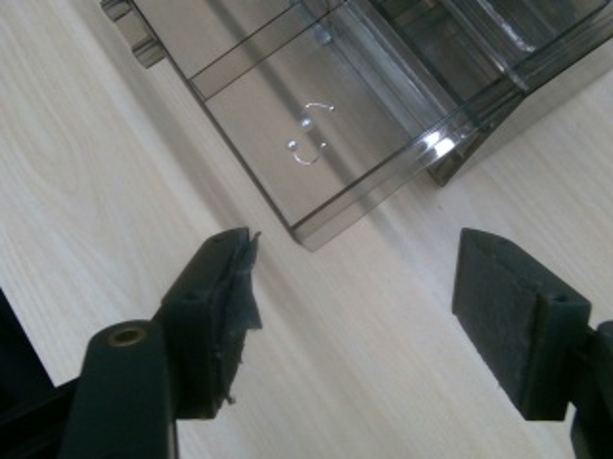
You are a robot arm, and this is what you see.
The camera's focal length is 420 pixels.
Question: Between the surface at (150, 48) and the surface at (529, 241), which is at greater depth?
Answer: The surface at (529, 241) is further.

Question: Distance of the surface at (267, 182) from the lens?
Answer: About 0.237 metres from the camera.

Question: Determine whether the surface at (579, 144) or the surface at (541, 301) is closer to the camera.
Answer: The surface at (541, 301) is closest.

